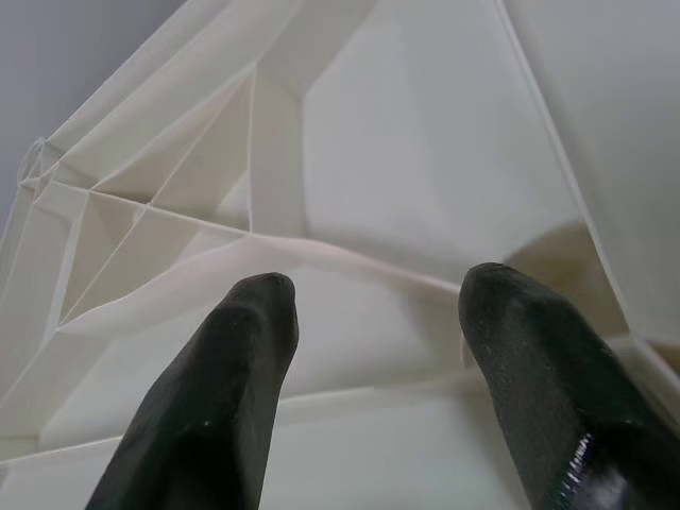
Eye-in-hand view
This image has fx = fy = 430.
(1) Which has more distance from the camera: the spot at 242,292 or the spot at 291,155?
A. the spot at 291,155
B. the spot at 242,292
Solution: A
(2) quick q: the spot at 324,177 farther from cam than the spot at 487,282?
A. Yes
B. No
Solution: A
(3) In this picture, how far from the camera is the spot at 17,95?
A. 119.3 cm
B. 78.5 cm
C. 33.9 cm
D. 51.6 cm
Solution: C
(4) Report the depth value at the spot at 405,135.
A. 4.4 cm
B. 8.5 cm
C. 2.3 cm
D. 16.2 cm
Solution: D
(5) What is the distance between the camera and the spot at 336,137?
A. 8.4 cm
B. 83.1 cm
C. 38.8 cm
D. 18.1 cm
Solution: D
